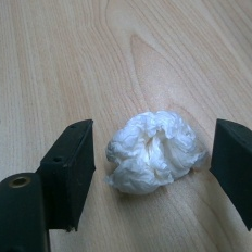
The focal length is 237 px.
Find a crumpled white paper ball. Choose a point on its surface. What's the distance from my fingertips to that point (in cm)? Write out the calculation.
Where the fingertips would meet: pixel (152, 135), depth: about 11.2 cm
Crumpled white paper ball: pixel (153, 151), depth: about 10.1 cm
Ahead = object depth - fingertip depth = 10.1 - 11.2 = -1.1 cm
Right of the fingertips: about -0.1 cm
Down from the fingertips: about 0.6 cm
Distance = sqrt(ahead^2 + right^2 + down^2) = sqrt((-1.1)^2 + (-0.1)^2 + 0.6^2) = 1.3 cm
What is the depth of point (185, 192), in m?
0.11
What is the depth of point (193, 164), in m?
0.11
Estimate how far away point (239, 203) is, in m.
0.08
